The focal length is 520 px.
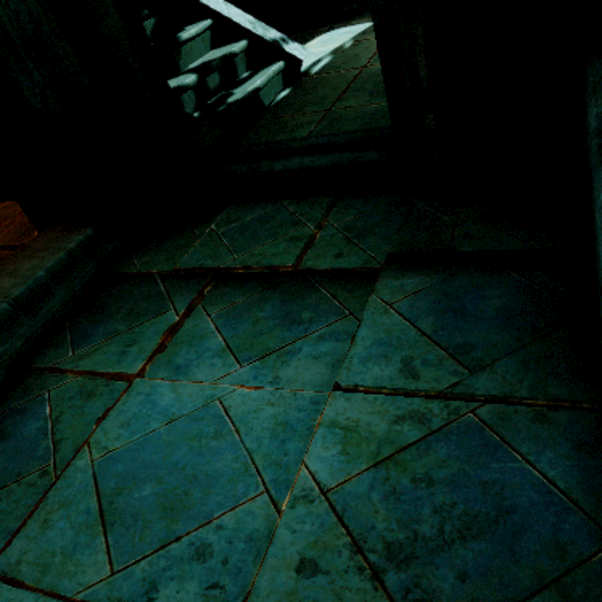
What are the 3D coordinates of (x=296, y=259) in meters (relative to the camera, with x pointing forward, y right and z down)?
(2.81, -0.01, -0.22)

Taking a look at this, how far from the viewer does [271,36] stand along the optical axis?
5.26 metres

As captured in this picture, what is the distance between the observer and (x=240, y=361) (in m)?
2.35

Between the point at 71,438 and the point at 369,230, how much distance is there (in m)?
1.78

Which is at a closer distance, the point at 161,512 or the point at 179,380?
the point at 161,512

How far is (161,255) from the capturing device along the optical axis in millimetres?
3352

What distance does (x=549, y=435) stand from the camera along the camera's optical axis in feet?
4.99

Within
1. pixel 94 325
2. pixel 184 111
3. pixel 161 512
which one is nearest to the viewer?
pixel 161 512

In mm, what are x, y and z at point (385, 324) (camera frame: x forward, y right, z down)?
(2158, 364, 102)

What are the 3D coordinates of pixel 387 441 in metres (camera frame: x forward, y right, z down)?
(1.69, 0.29, 0.47)

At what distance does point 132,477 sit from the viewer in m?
1.97

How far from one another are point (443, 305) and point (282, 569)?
1212 mm

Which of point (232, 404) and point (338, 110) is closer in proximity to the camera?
point (232, 404)

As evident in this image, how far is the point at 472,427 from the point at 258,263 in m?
1.60

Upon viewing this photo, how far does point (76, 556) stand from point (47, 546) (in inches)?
5.6

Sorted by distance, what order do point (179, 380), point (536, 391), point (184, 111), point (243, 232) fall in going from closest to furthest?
point (536, 391)
point (179, 380)
point (243, 232)
point (184, 111)

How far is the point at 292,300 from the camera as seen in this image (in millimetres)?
2611

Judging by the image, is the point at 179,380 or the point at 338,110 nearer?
the point at 179,380

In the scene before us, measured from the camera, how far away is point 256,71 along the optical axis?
16.7 feet

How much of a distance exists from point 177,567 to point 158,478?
38 cm

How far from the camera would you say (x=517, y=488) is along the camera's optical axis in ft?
4.67

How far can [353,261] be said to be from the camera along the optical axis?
266cm

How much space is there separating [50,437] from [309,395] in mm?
1189
